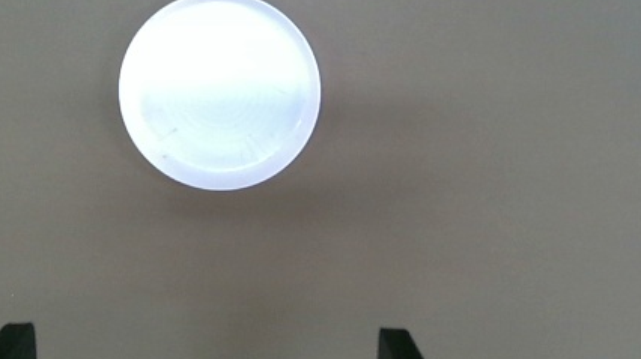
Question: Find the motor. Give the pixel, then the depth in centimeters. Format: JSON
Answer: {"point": null, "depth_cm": null}

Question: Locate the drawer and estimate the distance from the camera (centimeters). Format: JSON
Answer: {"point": null, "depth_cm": null}

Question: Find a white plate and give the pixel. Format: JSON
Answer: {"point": [218, 90]}

